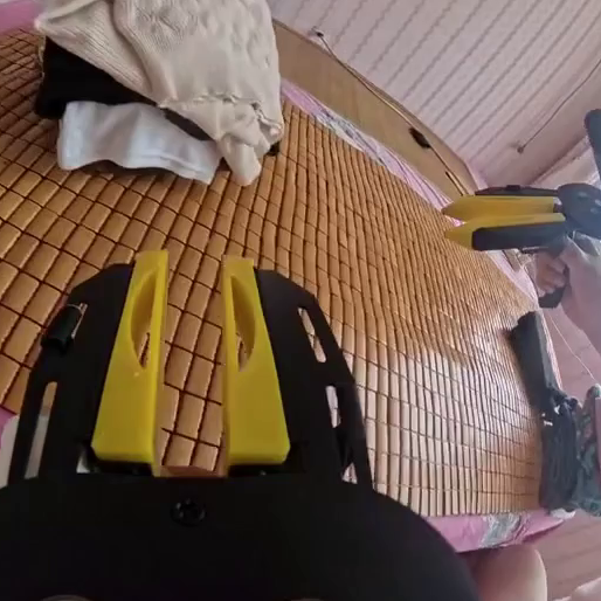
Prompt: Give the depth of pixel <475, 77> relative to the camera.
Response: ~65.3 inches

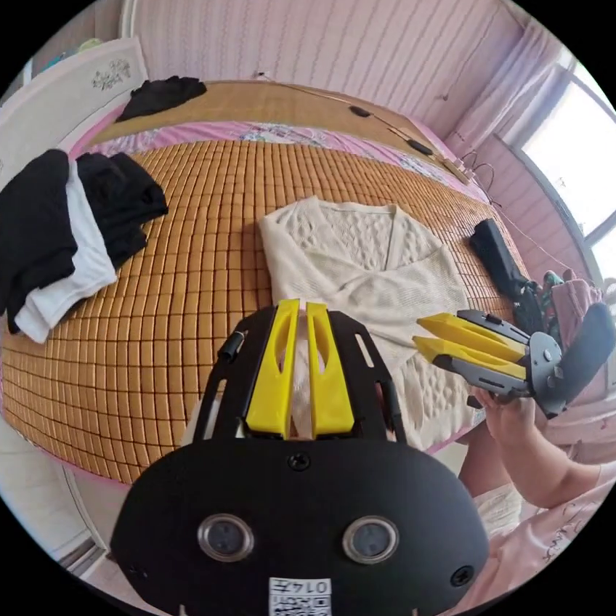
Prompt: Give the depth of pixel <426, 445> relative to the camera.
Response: ~12.1 inches

